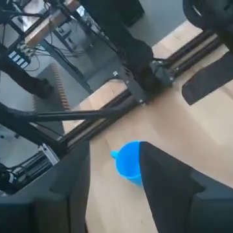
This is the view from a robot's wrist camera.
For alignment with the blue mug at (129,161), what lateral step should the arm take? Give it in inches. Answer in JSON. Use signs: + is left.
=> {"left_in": -2.4}
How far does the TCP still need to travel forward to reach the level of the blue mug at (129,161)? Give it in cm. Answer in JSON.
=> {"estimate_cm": 34.4}
